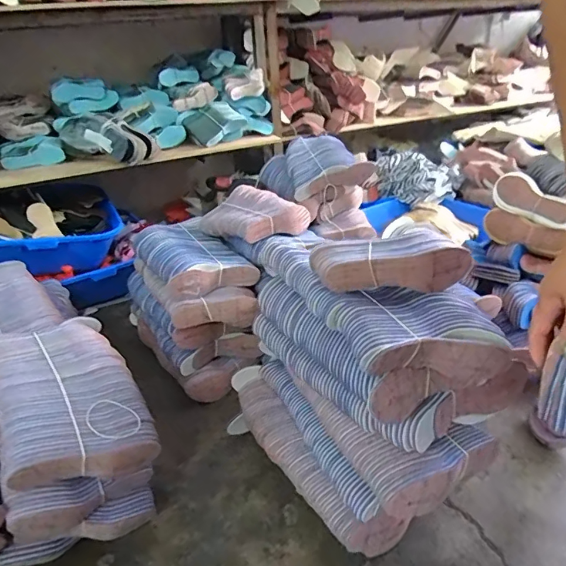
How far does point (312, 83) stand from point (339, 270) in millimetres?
1634

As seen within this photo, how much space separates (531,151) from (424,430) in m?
1.639

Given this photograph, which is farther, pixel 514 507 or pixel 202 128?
pixel 202 128

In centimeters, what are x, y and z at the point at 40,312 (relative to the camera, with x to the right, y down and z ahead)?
(-61.3, 7.4, 114.7)

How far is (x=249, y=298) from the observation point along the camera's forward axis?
113.7 centimetres

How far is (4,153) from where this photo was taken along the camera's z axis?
149.8 centimetres

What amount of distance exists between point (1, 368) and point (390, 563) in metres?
0.781

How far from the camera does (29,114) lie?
1.696m

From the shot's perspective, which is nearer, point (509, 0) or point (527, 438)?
point (527, 438)

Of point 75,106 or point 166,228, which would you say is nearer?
point 166,228

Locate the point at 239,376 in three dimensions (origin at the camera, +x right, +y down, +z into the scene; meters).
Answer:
(-0.099, 0.212, 1.031)

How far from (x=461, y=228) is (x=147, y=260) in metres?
1.177

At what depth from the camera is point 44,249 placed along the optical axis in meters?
1.380

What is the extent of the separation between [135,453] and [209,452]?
0.345 meters

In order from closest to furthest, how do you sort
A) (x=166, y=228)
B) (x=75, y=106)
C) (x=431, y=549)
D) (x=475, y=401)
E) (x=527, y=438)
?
(x=475, y=401), (x=431, y=549), (x=527, y=438), (x=166, y=228), (x=75, y=106)

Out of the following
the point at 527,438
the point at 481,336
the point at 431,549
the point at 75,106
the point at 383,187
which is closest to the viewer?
the point at 481,336

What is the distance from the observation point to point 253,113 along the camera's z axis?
5.769 feet

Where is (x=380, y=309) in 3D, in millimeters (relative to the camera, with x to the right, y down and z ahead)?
(145, 39, 679)

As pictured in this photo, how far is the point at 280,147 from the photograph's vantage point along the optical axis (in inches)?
72.65

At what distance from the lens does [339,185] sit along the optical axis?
147.3cm

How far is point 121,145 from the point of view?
1437 millimetres

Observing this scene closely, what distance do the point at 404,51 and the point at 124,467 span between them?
248.2 cm

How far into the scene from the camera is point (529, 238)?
4.196 feet
